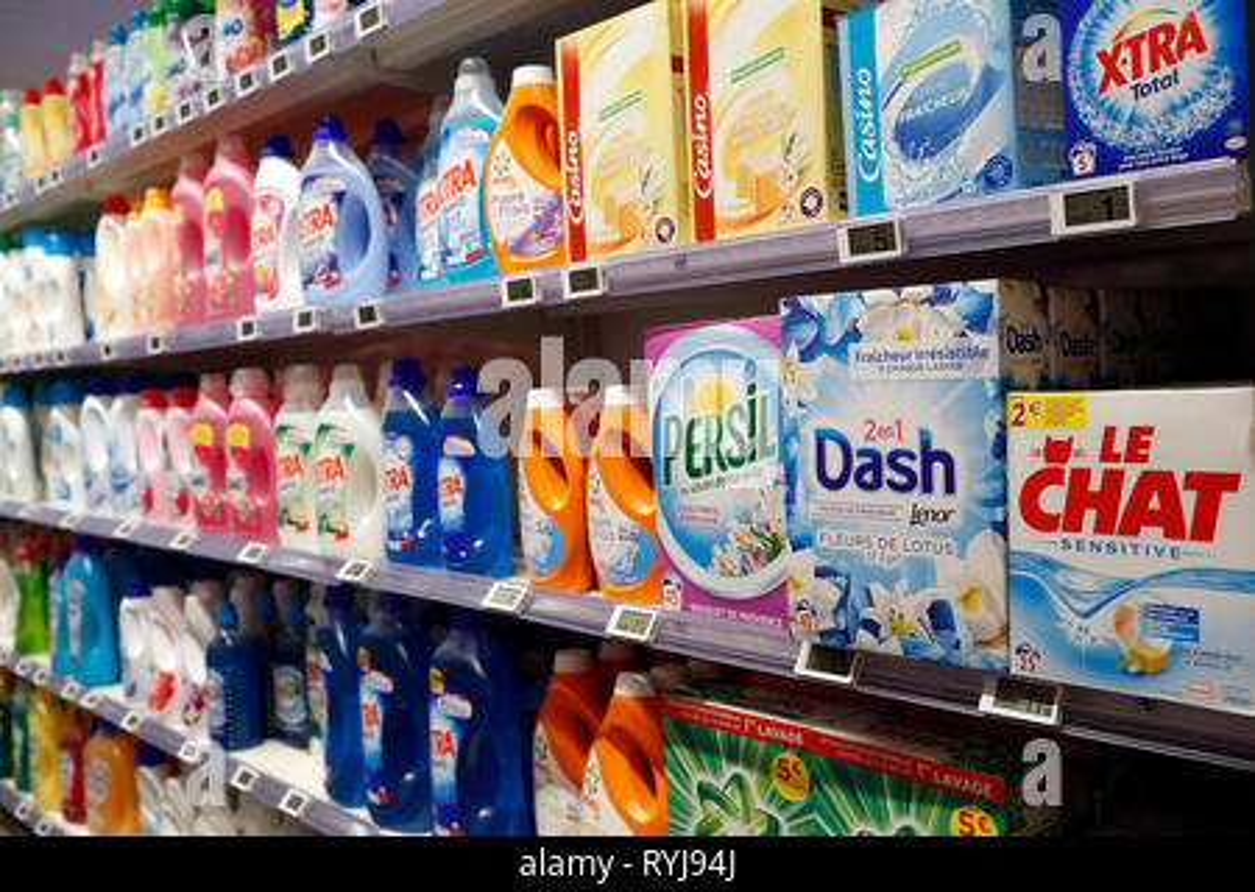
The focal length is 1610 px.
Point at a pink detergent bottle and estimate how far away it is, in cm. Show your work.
Position in the image: (230, 232)
Opposite edges: (227, 316), (230, 135)
Size in the image = sqrt((230 - 227)^2 + (316 - 135)^2) = 181 px
Actual size: about 27.5 cm
Distance = focal length * actual size / size in the image = 1610 * 27.5 / 181 = 244.6 cm
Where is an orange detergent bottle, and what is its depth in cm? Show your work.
Position in the image: (623, 503)
Opposite edges: (617, 386), (628, 600)
Size in the image = sqrt((628 - 617)^2 + (600 - 386)^2) = 214 px
Actual size: about 24.4 cm
Distance = focal length * actual size / size in the image = 1610 * 24.4 / 214 = 183.6 cm
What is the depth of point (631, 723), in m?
1.853
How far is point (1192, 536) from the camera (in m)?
1.392
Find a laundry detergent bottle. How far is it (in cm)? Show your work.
Position in the image: (467, 171)
Opposite edges: (461, 280), (472, 59)
Size in the image = sqrt((472 - 461)^2 + (280 - 59)^2) = 221 px
Actual size: about 27.2 cm
Distance = focal length * actual size / size in the image = 1610 * 27.2 / 221 = 198.2 cm
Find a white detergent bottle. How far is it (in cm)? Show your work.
Position in the image: (350, 472)
Opposite edges: (347, 366), (352, 556)
Size in the image = sqrt((352 - 347)^2 + (556 - 366)^2) = 190 px
Actual size: about 25.8 cm
Distance = focal length * actual size / size in the image = 1610 * 25.8 / 190 = 218.6 cm
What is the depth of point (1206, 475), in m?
1.385
